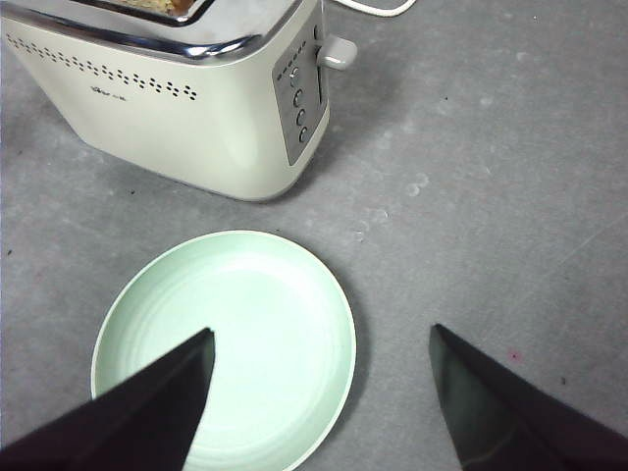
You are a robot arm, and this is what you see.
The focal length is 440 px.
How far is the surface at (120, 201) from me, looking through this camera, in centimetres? Close to 43.9 centimetres.
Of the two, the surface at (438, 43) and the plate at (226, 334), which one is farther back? The surface at (438, 43) is more distant.
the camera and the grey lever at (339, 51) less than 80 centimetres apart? Yes
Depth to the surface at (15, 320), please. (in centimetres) 38.3 centimetres or so.
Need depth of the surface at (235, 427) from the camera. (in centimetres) Maybe 33.1 centimetres.
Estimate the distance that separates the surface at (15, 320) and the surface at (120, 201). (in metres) The distance is about 0.137 metres.
